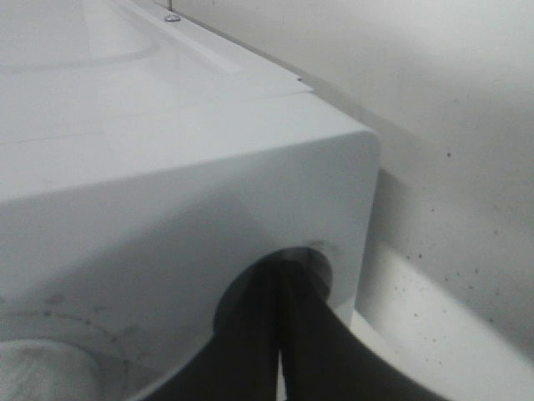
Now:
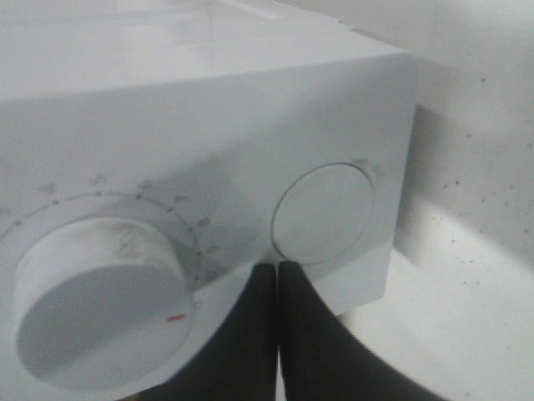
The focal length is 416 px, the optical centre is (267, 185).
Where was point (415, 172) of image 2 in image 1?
[377, 236]
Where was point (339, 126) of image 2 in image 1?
[291, 211]
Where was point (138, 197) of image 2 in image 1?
[46, 314]
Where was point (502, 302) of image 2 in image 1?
[467, 389]
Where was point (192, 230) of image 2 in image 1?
[117, 340]
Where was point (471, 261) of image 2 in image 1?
[435, 340]
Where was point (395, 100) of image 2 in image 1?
[353, 179]
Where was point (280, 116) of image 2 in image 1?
[222, 207]
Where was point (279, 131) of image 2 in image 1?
[222, 223]
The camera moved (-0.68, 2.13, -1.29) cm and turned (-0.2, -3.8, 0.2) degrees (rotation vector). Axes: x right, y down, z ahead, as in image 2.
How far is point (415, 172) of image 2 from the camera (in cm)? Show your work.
Same point in image 1: (377, 236)
Lens distortion: small
Corrected for the turn = (377, 236) rotated by (0.2, 3.8, -0.2) degrees = (407, 235)
Disparity in y = 235 - 172 = 63 px
Pixels from centre = 235 - 185 = 50 px
Depth = (focal length * move down - pixels from centre * move ahead) / disparity = (416 * 2.13 - 50 * (-1.29)) / 63 = (886.08 - (-64.5)) / 63 = 950.58 / 63 = 15.1 cm
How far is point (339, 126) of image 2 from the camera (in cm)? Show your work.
Same point in image 1: (291, 211)
Lens distortion: small
Corrected for the turn = (291, 211) rotated by (0.2, 3.8, -0.2) degrees = (319, 210)
Disparity in y = 210 - 126 = 84 px
Pixels from centre = 210 - 185 = 25 px
Depth = (focal length * move down - pixels from centre * move ahead) / disparity = (416 * 2.13 - 25 * (-1.29)) / 84 = (886.08 - (-32.25)) / 84 = 918.33 / 84 = 10.9 cm
